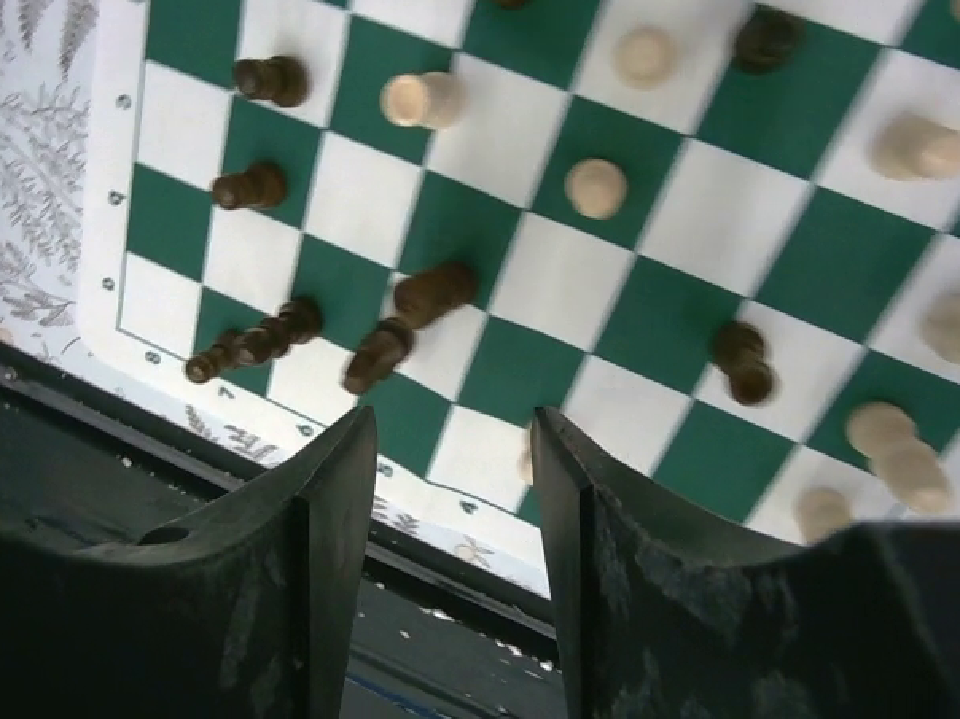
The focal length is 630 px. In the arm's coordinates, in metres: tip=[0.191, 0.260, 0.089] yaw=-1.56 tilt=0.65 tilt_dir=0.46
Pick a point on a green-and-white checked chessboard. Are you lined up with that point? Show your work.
Green-and-white checked chessboard: at (760, 218)
Going straight down, the gripper lands at: (518, 340)
Offset right in the picture: about 0.071 m
Offset up in the picture: about 0.043 m
Picture right, in the arm's axes = (cos(yaw), sin(yaw)) = (cos(-1.56), sin(-1.56)) = (0.011, -1.000)
Picture up, in the arm's axes = (-sin(yaw), cos(yaw)) = (1.000, 0.011)
Move = offset right * picture right + offset up * picture up = 0.071 * (0.011, -1.000) + 0.043 * (1.000, 0.011) = (0.044, -0.071) m
Target = tip + move = (0.191, 0.260) + (0.044, -0.071) = (0.235, 0.189) m
Distance to move = sqrt(0.044^2 + (-0.071)^2) = 0.084 m
Lined up (within 0.02 m)? 0.084 >= 0.02, so no
